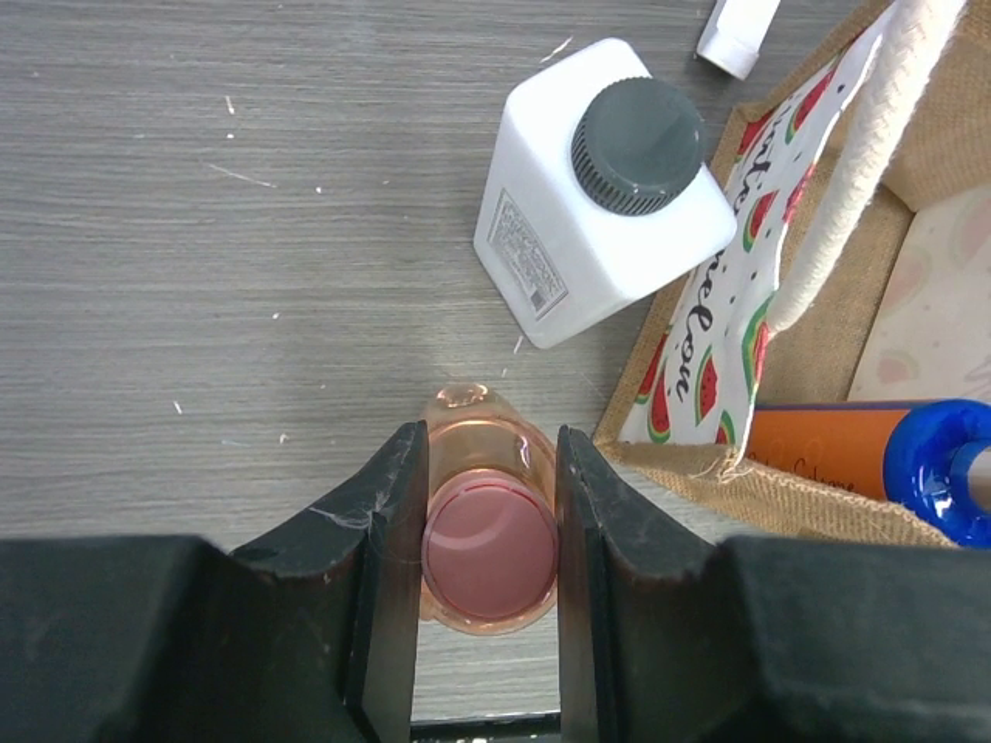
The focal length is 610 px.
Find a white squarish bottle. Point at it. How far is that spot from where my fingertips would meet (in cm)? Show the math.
Where the fingertips would meet: pixel (486, 443), depth ≈ 14.9 cm
White squarish bottle: pixel (596, 186), depth ≈ 16.7 cm
Ahead = object depth - fingertip depth = 16.7 - 14.9 = 1.8 cm
Right of the fingertips ≈ 3.0 cm
Down from the fingertips ≈ -6.9 cm
Total distance = √(ahead² + right² + down²) = √(1.8² + 3.0² + (-6.9)²) = 7.7 cm
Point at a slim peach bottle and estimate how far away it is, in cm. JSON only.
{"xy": [488, 542], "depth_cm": 12.5}
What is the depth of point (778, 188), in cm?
22.1
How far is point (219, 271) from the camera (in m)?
0.322
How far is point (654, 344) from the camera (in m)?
0.340
